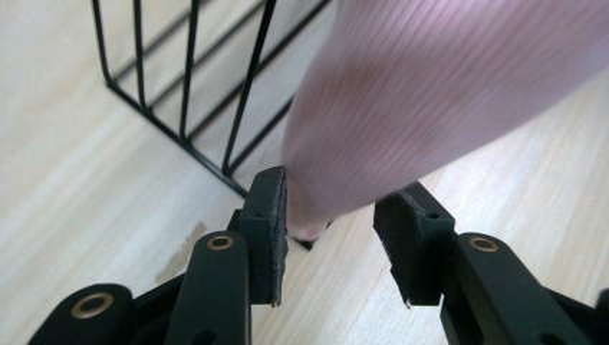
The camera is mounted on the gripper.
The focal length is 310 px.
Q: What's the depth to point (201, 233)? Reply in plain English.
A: From the lens, point (201, 233) is about 7.0 in away.
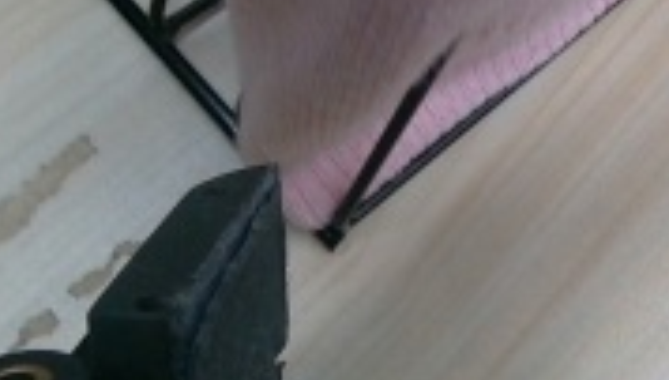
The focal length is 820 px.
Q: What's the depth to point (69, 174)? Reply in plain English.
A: From the lens, point (69, 174) is about 7.5 in away.
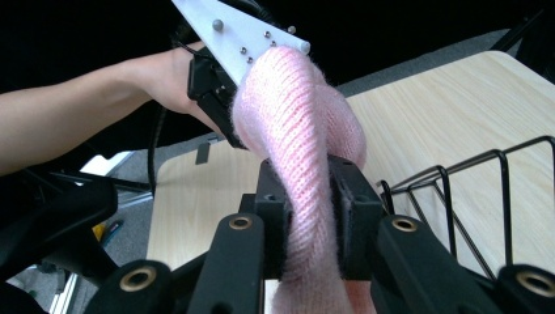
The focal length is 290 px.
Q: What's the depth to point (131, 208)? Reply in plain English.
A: From the lens, point (131, 208) is about 53.1 in away.
